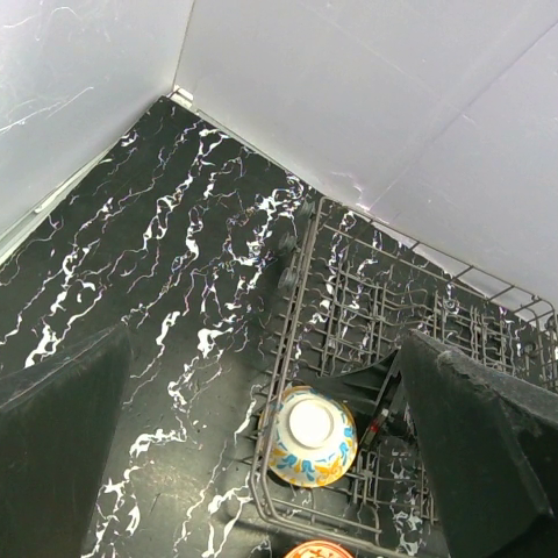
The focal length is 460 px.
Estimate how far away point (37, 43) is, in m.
0.431
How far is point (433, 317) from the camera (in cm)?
75.8
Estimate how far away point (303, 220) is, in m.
0.749
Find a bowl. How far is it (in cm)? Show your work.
Location: (315, 438)
Edge pixels: (308, 486), (321, 394)
Span in pixels = √((321 − 308)² + (486 − 394)²) = 93 px
Actual span ≈ 10.5 cm
Distance = focal length × actual span ÷ span in pixels = 460 × 10.5 ÷ 93 = 51.9 cm
